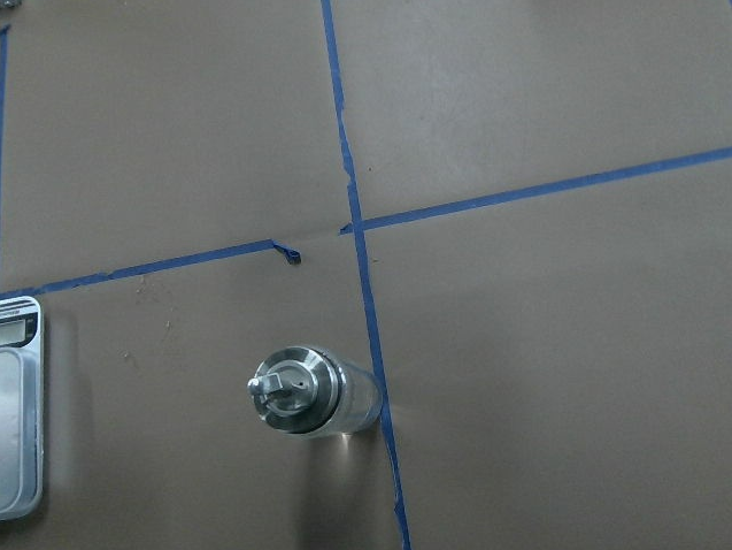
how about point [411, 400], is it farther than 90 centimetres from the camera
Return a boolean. False
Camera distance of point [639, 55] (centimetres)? 51.8
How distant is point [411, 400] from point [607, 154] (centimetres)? 29.2
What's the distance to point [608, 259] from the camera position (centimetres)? 47.3
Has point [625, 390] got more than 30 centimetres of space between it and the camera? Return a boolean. True
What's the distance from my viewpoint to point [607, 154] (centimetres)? 49.7
